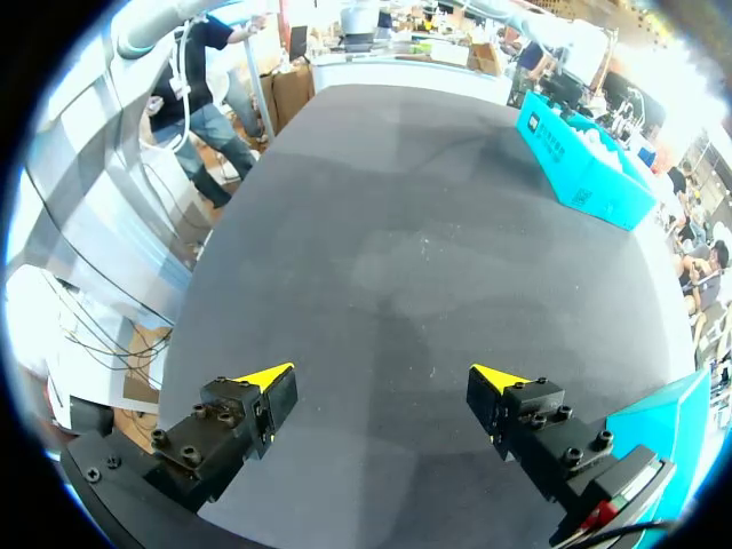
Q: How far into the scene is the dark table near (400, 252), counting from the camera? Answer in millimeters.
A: 312 millimetres
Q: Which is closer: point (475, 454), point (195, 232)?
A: point (475, 454)
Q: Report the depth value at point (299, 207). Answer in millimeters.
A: 349 millimetres
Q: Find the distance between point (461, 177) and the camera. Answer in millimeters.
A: 392 millimetres
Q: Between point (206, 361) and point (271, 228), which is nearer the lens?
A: point (206, 361)
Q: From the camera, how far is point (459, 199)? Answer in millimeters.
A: 364 millimetres
